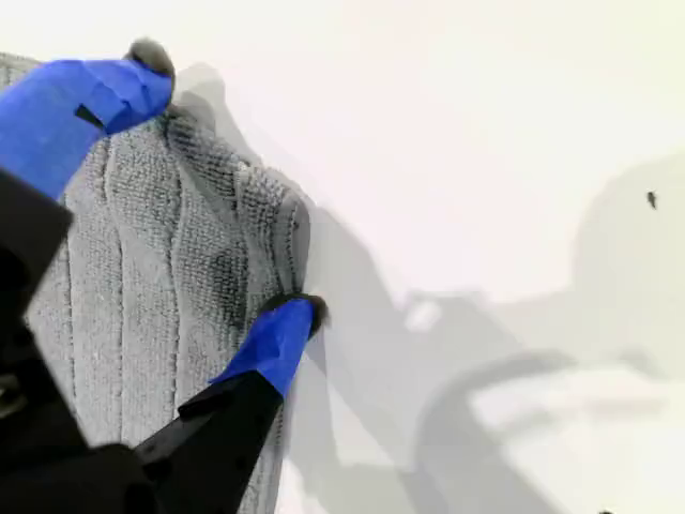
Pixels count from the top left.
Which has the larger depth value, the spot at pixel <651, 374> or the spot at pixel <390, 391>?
The spot at pixel <390, 391>.
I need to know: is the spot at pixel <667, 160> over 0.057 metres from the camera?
Yes.
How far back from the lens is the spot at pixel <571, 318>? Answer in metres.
0.119 metres.
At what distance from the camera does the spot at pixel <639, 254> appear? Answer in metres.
0.110 metres.
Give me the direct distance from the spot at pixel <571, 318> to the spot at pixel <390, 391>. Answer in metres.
0.056 metres.
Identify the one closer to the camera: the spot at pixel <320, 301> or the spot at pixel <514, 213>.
The spot at pixel <514, 213>.
